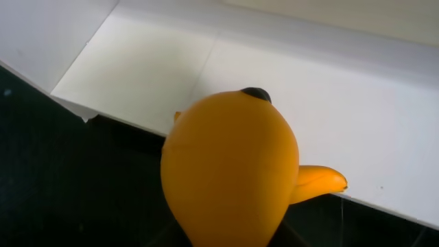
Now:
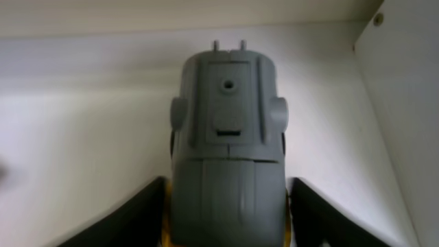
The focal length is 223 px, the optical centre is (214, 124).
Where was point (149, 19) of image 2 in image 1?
[405, 33]
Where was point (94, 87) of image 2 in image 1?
[355, 71]
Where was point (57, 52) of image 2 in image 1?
[322, 38]
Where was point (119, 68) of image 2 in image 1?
[373, 63]
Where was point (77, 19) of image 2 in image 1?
[349, 20]
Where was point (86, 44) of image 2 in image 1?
[344, 39]
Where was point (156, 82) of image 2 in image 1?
[405, 81]
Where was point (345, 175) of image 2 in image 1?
out of view
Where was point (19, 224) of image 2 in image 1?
[315, 143]
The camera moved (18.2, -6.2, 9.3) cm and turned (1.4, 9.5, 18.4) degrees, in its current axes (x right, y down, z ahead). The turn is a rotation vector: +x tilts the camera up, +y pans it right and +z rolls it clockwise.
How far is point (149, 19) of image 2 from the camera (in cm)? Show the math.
Same point in image 1: (405, 33)
Lens distortion: small
Without the rotation = (405, 33) rotated by (-1.4, -9.5, -18.4) degrees = (316, 4)
Shift in x = 316 - 149 = 167 px
Pixels from centre = 316 - 214 = 102 px
Depth = (focal length * move right - pixels from centre * move ahead) / shift = (223 * 18.2 - 102 * 9.3) / 167 = (4058.6 - 948.6) / 167 = 3110 / 167 = 18.6 cm
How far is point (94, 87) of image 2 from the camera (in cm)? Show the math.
Same point in image 1: (355, 71)
Lens distortion: small
Without the rotation = (355, 71) rotated by (-1.4, -9.5, -18.4) degrees = (287, 48)
Shift in x = 287 - 94 = 193 px
Pixels from centre = 287 - 214 = 73 px
Depth = (focal length * move right - pixels from centre * move ahead) / shift = (223 * 18.2 - 73 * 9.3) / 193 = (4058.6 - 678.9) / 193 = 3379.7 / 193 = 17.5 cm
